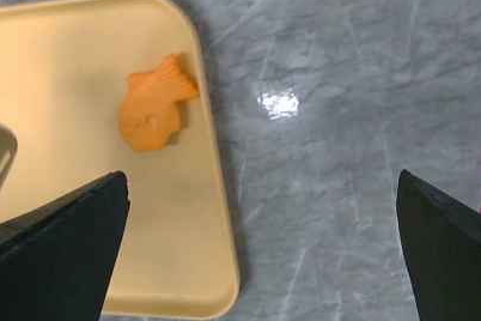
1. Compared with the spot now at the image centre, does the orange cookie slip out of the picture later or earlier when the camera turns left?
Later
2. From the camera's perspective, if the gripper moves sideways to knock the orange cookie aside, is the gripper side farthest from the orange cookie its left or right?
Right
